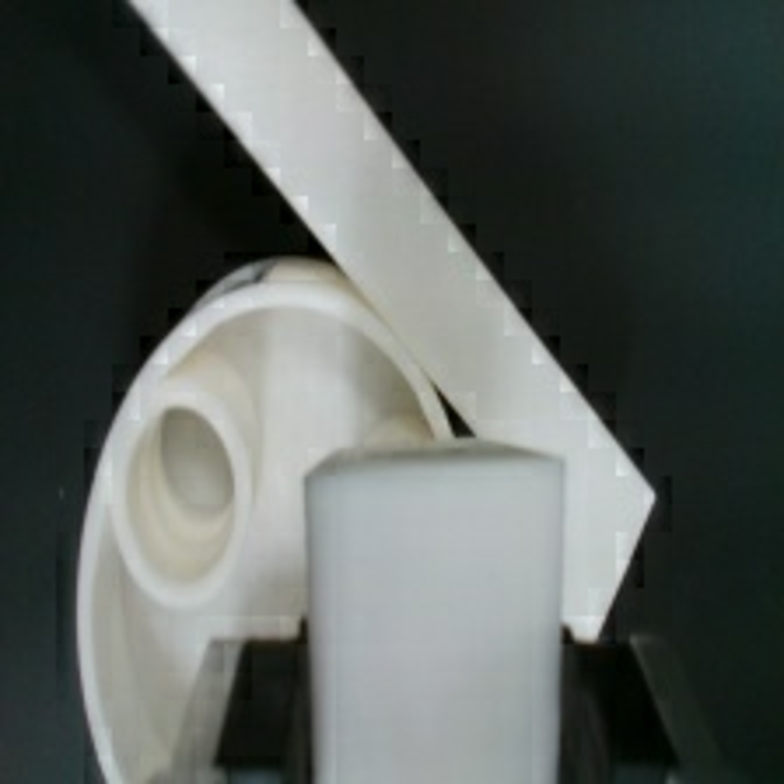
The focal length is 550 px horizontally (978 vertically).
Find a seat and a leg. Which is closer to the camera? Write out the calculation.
Seat: pixel (159, 474), depth ≈ 14.6 cm
Leg: pixel (432, 603), depth ≈ 7.7 cm
Compare the depths: 7.7 < 14.6
Answer: leg
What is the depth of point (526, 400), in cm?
14.2
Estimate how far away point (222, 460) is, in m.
0.155
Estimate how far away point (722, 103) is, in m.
0.171
